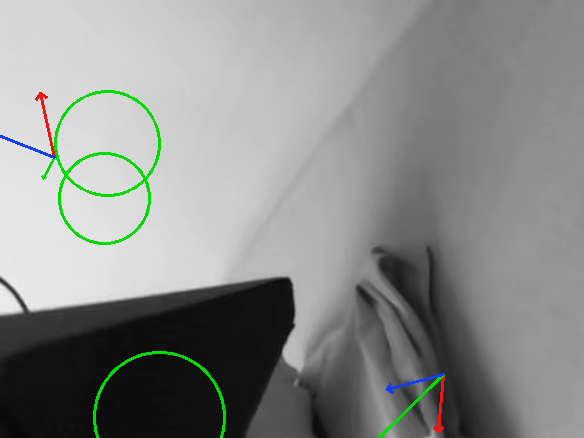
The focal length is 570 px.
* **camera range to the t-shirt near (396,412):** 36.2 centimeters
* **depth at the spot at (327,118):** 56.6 centimeters
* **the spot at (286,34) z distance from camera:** 45.5 centimeters
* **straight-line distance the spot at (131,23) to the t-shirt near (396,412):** 34.4 centimeters
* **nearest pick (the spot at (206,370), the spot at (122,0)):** the spot at (206,370)
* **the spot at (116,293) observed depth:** 91.0 centimeters
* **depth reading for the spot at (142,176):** 62.3 centimeters
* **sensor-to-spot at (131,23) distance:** 42.4 centimeters
